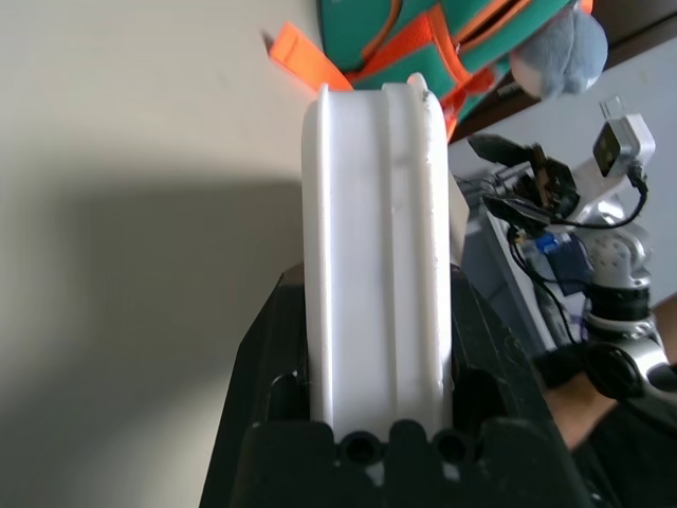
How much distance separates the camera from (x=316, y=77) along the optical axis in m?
0.33

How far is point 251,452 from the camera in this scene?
6.1cm

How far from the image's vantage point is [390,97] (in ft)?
0.28

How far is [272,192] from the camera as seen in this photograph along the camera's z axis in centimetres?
22.5

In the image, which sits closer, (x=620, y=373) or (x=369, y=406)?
(x=369, y=406)

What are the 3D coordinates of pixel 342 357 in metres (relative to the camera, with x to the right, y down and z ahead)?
(0.000, 0.020, 0.082)

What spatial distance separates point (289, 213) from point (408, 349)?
164 millimetres

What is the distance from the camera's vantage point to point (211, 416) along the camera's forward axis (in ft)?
0.47

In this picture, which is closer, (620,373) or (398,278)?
(398,278)

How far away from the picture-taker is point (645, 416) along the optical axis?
434 millimetres

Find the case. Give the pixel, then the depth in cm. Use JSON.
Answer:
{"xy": [376, 212], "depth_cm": 8.3}

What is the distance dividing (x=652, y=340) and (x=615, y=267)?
0.09 metres

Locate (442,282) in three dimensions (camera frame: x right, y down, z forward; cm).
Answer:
(2.0, 0.5, 8.3)

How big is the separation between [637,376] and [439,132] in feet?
1.55

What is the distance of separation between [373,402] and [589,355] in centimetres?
47.8

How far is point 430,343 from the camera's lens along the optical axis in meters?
0.08

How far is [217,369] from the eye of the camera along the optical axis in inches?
5.98

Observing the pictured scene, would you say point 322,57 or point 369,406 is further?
point 322,57
